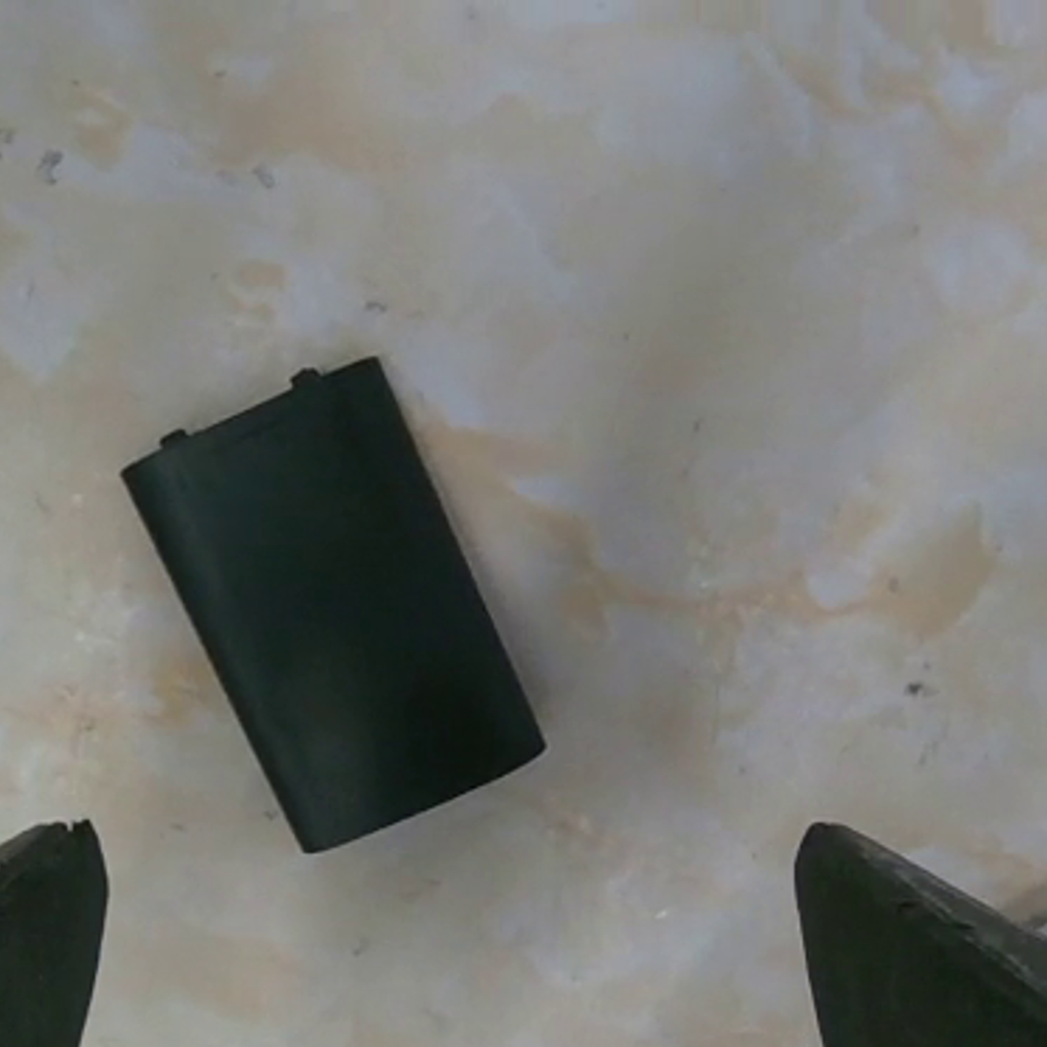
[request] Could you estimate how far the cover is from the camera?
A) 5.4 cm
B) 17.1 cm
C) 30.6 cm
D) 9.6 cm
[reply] B) 17.1 cm
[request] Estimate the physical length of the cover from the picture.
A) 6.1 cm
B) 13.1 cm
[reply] A) 6.1 cm
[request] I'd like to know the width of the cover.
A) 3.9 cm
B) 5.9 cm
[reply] A) 3.9 cm
